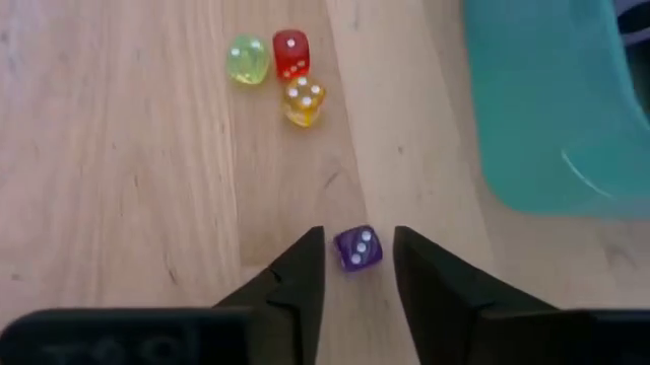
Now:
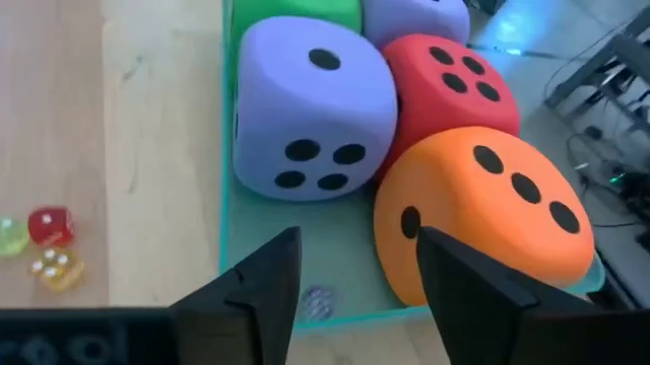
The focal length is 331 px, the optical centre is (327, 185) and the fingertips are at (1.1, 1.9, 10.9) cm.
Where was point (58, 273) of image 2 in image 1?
[313, 104]
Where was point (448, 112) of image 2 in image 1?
out of view
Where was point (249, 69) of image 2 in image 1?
out of view
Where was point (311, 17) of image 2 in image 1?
out of view
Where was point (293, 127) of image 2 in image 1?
out of view
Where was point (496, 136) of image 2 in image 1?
out of view
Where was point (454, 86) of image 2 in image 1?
out of view
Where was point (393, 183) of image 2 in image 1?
out of view
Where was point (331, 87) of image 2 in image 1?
out of view
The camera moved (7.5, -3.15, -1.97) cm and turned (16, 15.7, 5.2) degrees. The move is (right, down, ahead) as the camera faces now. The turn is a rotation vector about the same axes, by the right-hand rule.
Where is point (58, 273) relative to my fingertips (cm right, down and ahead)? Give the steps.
Match in image 1: (313, 104)
Lens distortion: small
Corrected for the turn = (313, 104) rotated by (-16, -15.7, -5.2) degrees = (217, 203)
Parallax in x = 217 - 58 = 159 px
Pixels from centre = 217 - 327 = -110 px
Depth = (focal length * move right - pixels from centre * move ahead) / parallax = (331 * 7.5 - (-110) * (-1.97)) / 159 = (2482.5 - 216.7) / 159 = 2265.8 / 159 = 14.3 cm
Right of the camera ~ -11.8 cm
Down from the camera ~ 3.9 cm
From the fingertips = (right, down, depth) - fingertips = (-11.8, 3.9, 14.3) - (1.1, 1.9, 10.9) = (-12.9, 2.0, 3.4) cm
Between the fingers? no
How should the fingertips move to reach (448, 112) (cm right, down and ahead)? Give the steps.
Match in image 1: out of view, so can't triangulate
Depth by eye ~ 17.9 cm
Right of the camera = (x - centre x) * depth / focal length = (448 - 327) * 17.9 / 331 = 6.5 cm
Down from the camera = (y - centre y) * depth / focal length = (112 - 185) * 17.9 / 331 = -3.9 cm
From the fingertips = (right, down, depth) - fingertips = (6.5, -3.9, 17.9) - (1.1, 1.9, 10.9) = (5.4, -5.8, 7.0) cm
Between the fingers? no
